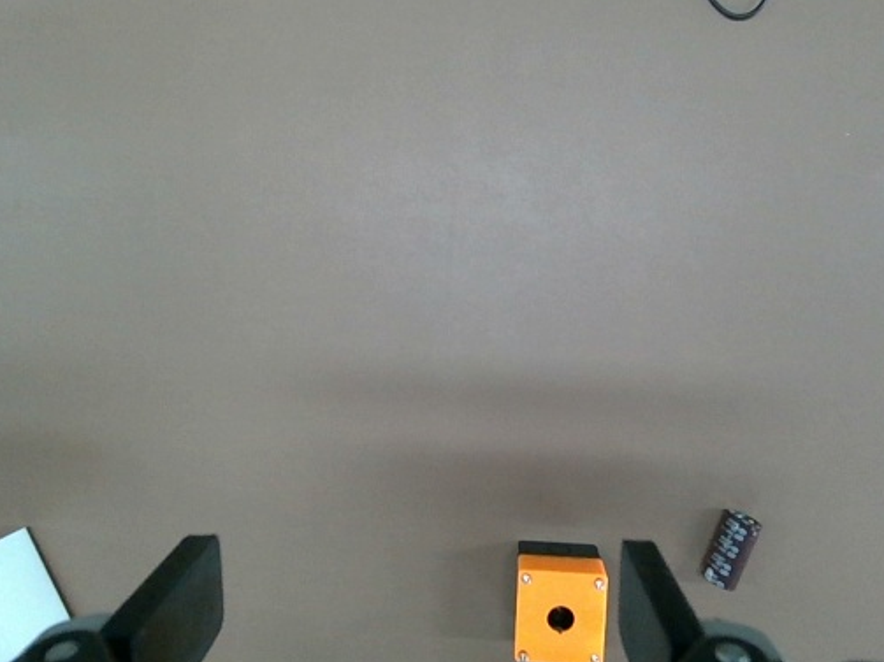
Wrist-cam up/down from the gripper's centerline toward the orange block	down
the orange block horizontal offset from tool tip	87 millimeters to the right
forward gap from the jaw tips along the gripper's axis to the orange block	357 millimeters
